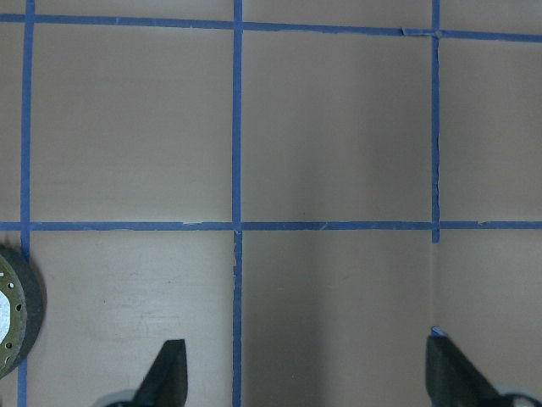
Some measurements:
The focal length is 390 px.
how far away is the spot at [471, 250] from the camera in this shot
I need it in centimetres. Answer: 48.6 cm
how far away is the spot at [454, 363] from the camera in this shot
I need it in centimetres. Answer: 12.3 cm
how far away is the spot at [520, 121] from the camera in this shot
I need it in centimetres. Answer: 49.5 cm
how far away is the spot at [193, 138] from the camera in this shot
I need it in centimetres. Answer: 46.3 cm
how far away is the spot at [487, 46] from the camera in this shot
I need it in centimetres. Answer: 49.4 cm
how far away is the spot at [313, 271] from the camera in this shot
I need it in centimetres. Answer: 47.0 cm
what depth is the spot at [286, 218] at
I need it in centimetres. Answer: 46.9 cm
